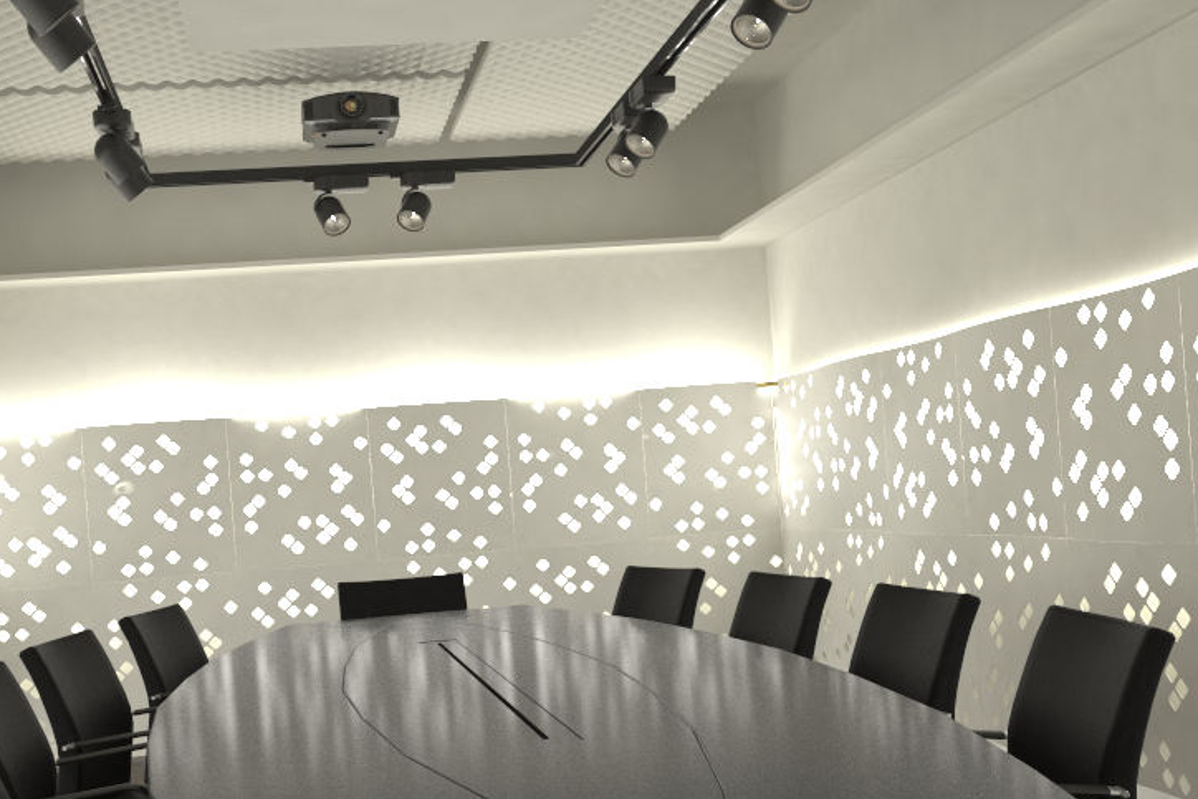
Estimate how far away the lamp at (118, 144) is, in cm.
381.1
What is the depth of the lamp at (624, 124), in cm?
415.7
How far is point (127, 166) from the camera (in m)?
3.970
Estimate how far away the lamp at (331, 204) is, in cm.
474.0
